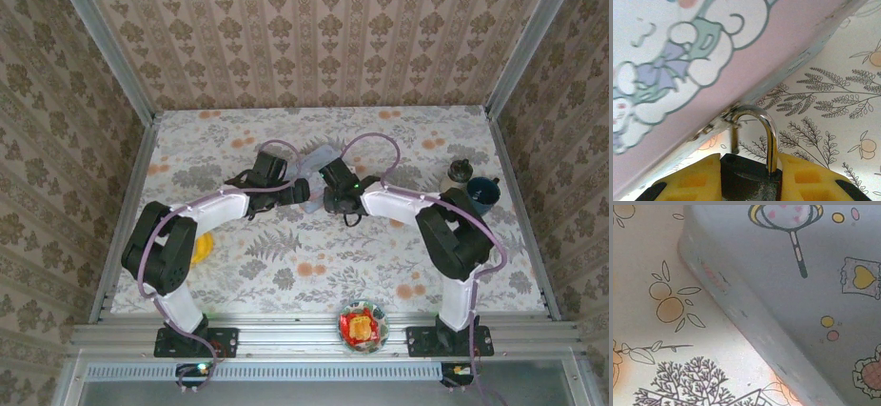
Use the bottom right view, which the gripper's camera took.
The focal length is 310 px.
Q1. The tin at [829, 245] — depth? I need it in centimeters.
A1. Somewhere near 8.7 centimeters.

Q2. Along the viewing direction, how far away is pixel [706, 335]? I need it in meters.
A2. Looks like 0.153 meters.

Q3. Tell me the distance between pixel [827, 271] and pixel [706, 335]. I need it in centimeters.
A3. Estimated: 8.2 centimeters.

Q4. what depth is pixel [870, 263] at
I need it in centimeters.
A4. Roughly 9.1 centimeters from the viewpoint.

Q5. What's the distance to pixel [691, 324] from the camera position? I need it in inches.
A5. About 5.9 inches from the camera.

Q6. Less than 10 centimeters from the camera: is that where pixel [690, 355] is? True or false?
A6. False.

